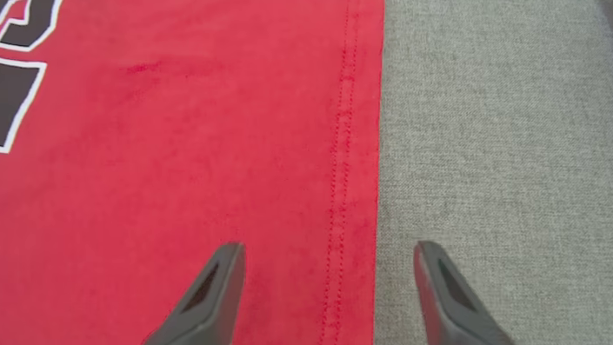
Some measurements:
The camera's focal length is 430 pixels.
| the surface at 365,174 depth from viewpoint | 6.5 inches |
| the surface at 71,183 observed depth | 6.7 inches |
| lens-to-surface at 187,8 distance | 8.0 inches |
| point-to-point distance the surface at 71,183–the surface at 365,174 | 4.4 inches |
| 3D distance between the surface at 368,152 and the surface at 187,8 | 4.2 inches |
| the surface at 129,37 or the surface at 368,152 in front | The surface at 368,152 |
